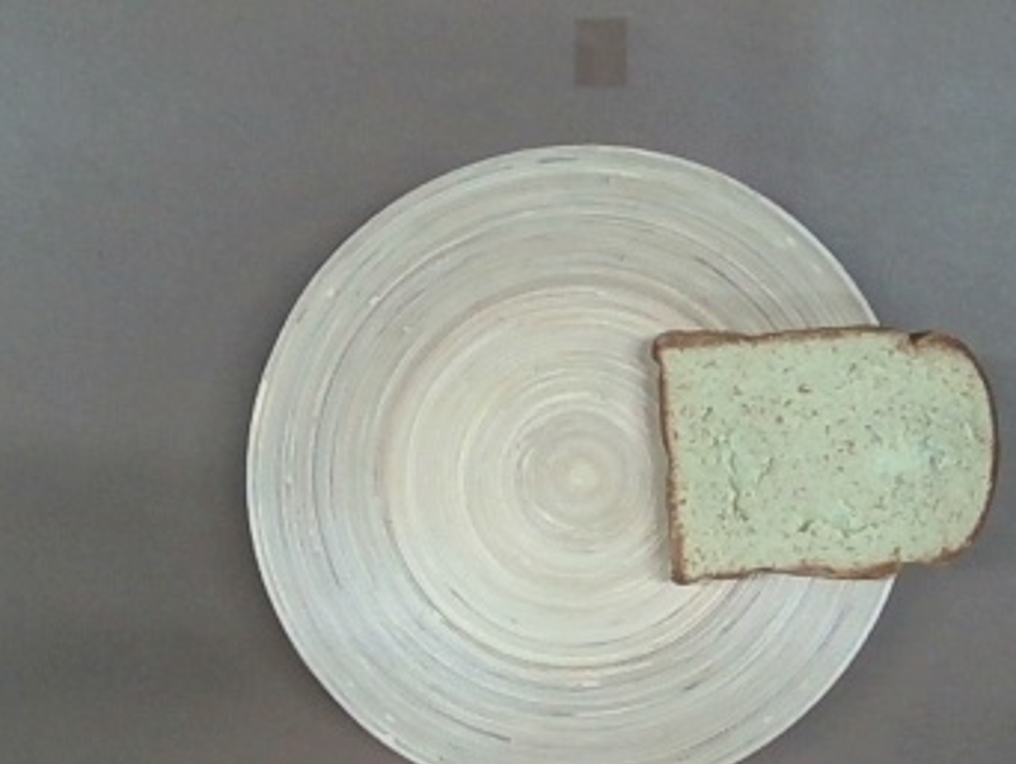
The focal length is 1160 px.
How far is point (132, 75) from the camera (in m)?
0.530
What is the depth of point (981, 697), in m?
0.576
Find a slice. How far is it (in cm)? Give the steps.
Pixel: (833, 453)
Opposite edges: (670, 459), (997, 448)
Apparent size = sqrt((997 - 670)**2 + (459 - 448)**2) = 327 px
Actual size ~ 13.9 cm
Distance = focal length * actual size / apparent size = 1160 * 13.9 / 327 = 49.3 cm
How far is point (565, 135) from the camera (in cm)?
53.4
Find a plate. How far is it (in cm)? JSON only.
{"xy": [456, 453], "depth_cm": 55.2}
